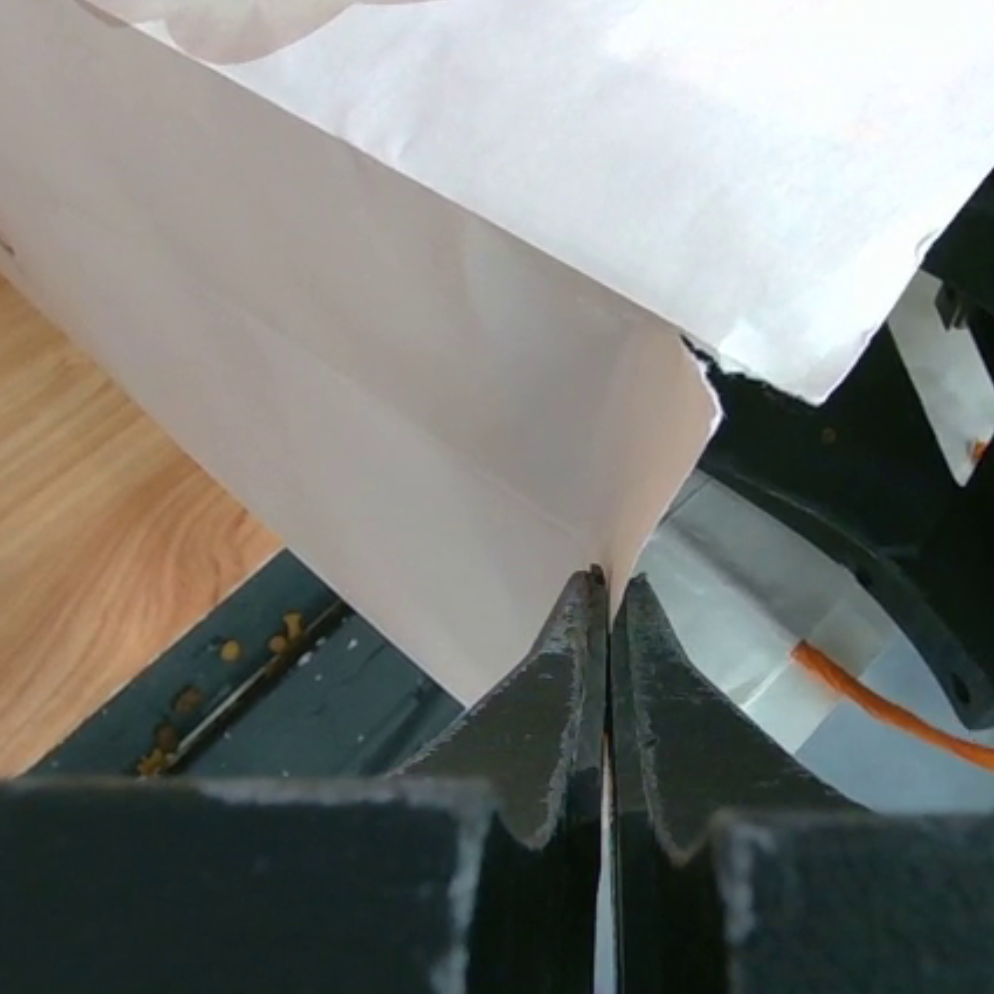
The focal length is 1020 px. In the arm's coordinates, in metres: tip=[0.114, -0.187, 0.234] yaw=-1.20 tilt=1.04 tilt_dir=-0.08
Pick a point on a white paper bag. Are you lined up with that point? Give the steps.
White paper bag: at (384, 153)
Where the gripper would land, going straight down: (200, 514)
Gap right in the image ≈ -0.040 m, ignoring height (the point only appears right of the landing spot because of the viewpoint)
Gap up in the image ≈ 0.055 m
Image right, in the arm's axes = (cos(yaw), sin(yaw)) = (cos(-1.20), sin(-1.20)) = (0.362, -0.932)
Image up, in the arm's axes = (-sin(yaw), cos(yaw)) = (0.932, 0.362)
Move = gap right · image right + gap up · image up = -0.040 · (0.362, -0.932) + 0.055 · (0.932, 0.362) = (0.037, 0.057) m
Goal = tip + move = (0.114, -0.187) + (0.037, 0.057) = (0.151, -0.130) m
Length of the move = √(0.037² + 0.057²) = 0.068 m
Lined up (within 0.02 m)? 0.068 ≥ 0.02, so no
